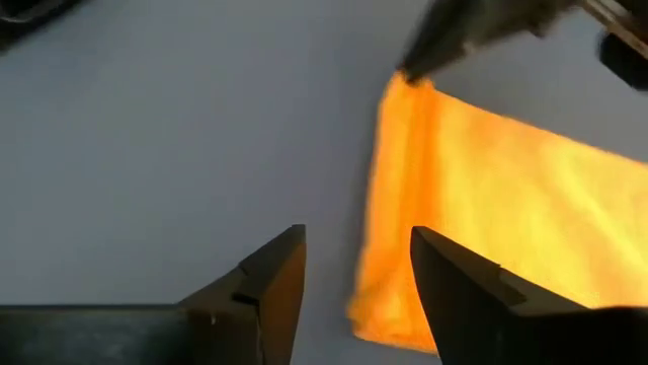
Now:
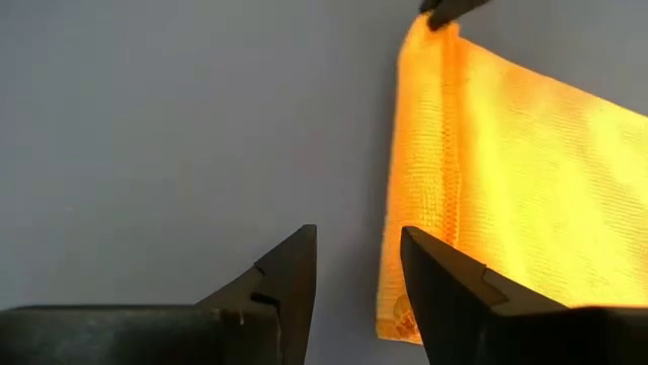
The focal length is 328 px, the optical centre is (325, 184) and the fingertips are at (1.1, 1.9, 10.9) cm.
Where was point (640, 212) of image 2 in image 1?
[592, 229]
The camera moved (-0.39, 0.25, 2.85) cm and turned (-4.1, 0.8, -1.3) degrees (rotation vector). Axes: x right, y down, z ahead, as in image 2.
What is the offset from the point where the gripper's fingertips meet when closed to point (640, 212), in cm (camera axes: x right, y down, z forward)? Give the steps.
Same point in image 1: (592, 229)
Lens distortion: small
Without the rotation = (592, 229) rotated by (4.1, -0.8, 1.3) degrees = (582, 211)
Shift in x = 582 - 640 = -58 px
Pixels from centre = 582 - 325 = 257 px
Depth = (focal length * move right - pixels from centre * move ahead) / shift = (328 * (-0.39) - 257 * 2.85) / (-58) = (-127.92 - 732.45) / (-58) = -860.37 / (-58) = 14.8 cm
Right of the camera: about 14.4 cm
Down from the camera: about 1.3 cm
Offset = (right, down, depth) - fingertips = (14.4, 1.3, 14.8) - (1.1, 1.9, 10.9) = (13.3, -0.6, 3.9) cm
Would the fingertips close on that exact spot? no
